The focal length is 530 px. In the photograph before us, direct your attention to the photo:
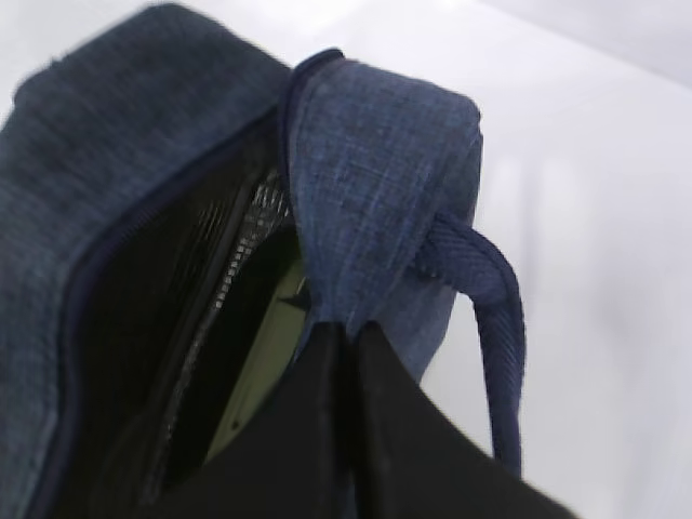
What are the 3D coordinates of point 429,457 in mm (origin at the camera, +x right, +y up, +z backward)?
(11, -28, -70)

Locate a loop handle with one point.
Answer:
(493,324)

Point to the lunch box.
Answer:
[265,345]

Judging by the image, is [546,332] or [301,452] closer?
[301,452]

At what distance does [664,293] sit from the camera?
1.075 ft

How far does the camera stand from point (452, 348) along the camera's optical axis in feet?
1.088

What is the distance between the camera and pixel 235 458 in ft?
0.228

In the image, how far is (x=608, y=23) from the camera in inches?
14.71

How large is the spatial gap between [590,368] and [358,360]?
26.6 cm

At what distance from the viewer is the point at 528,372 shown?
324mm

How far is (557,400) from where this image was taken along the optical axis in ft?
1.033

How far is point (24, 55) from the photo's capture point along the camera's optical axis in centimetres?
47.7

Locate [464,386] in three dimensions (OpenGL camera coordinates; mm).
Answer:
(70, -89, -323)

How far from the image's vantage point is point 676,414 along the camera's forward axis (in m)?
0.303

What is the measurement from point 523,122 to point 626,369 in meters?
0.178

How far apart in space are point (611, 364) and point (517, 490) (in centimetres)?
29.3

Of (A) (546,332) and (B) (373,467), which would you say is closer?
(B) (373,467)

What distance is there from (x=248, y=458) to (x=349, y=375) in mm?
41
